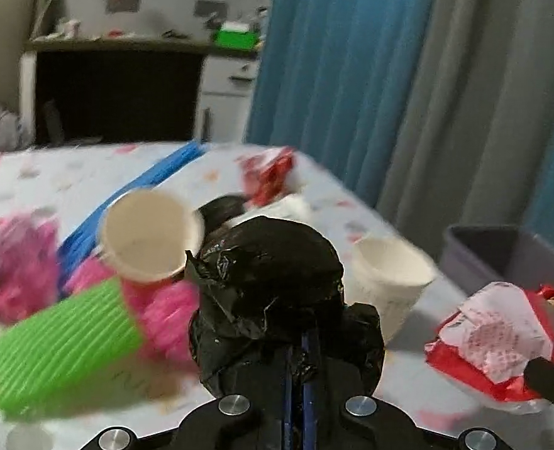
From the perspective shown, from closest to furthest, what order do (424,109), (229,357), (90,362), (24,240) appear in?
1. (229,357)
2. (90,362)
3. (24,240)
4. (424,109)

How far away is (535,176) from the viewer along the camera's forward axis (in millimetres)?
513

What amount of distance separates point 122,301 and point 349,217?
1.224 feet

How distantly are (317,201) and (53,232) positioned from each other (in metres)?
0.370

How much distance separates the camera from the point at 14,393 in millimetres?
174

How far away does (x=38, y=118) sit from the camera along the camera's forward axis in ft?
4.090

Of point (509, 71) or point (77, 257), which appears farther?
point (509, 71)

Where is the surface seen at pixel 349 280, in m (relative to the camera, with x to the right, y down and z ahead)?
(0.056, 0.043, 0.290)

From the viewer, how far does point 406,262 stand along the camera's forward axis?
0.306m

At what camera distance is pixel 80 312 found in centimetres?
20.4

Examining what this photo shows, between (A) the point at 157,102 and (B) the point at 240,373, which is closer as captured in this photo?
(B) the point at 240,373

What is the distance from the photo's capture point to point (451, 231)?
0.448 meters

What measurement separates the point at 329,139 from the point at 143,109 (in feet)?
2.962

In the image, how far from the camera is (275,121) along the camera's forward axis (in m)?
1.267

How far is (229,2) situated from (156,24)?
386 mm

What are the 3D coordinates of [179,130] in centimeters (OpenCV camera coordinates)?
(-40.2, -38.9, 150.8)

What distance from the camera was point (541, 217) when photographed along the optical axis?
49.8 cm

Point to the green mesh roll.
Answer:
[64, 347]
